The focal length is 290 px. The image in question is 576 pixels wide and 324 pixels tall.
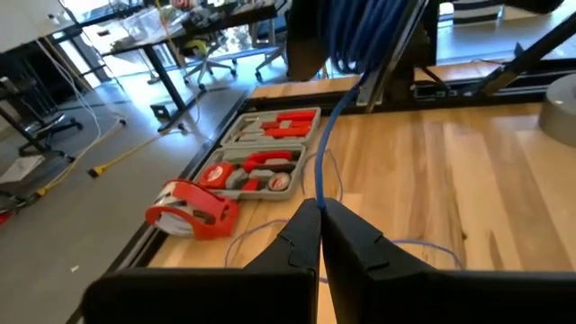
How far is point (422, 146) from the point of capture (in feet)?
1.595

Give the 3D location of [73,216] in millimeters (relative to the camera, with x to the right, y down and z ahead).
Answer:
(-1576, 375, 2089)

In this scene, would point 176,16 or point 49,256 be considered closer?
point 49,256

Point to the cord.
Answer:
[319, 194]

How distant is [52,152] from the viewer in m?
2.855

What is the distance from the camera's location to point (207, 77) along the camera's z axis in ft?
11.695

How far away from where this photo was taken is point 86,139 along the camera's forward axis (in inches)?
123.30

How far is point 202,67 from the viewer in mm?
3349

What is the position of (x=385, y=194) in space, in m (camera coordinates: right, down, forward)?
(0.141, 0.045, 0.432)

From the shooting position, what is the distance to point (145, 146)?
2.646 m

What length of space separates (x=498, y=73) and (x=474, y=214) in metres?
0.275

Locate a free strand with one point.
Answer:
(317, 157)

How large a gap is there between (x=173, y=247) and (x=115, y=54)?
244.4 cm

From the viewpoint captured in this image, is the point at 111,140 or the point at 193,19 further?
the point at 111,140

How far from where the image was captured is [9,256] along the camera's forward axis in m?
1.917

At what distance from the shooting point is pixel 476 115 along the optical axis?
50.6 cm

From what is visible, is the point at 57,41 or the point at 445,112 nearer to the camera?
the point at 445,112

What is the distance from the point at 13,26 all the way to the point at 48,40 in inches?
13.13

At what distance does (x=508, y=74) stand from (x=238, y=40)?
3.216m
